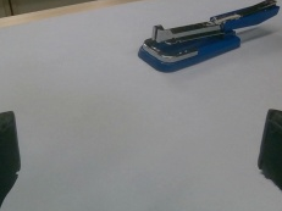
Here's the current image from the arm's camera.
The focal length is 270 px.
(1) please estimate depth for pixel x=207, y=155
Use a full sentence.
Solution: The estimated depth of pixel x=207, y=155 from the camera is 0.209 m.
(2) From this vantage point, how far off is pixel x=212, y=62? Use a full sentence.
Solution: The estimated depth of pixel x=212, y=62 from the camera is 0.321 m.
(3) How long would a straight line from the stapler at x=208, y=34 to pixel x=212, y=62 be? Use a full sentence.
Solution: The distance of the stapler at x=208, y=34 from pixel x=212, y=62 is about 0.036 m.
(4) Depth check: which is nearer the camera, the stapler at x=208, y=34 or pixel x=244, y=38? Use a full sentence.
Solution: The stapler at x=208, y=34 and pixel x=244, y=38 differ in depth, and the closer of them is the stapler at x=208, y=34.
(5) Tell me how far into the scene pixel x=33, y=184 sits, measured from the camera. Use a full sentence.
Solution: From where the picture was taken, pixel x=33, y=184 is about 0.173 m away.
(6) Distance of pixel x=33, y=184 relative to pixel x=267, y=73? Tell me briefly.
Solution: Going straight from pixel x=267, y=73 to pixel x=33, y=184 covers 0.270 m.
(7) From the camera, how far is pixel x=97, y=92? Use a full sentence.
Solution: By my estimate, pixel x=97, y=92 is 0.261 m from the camera.
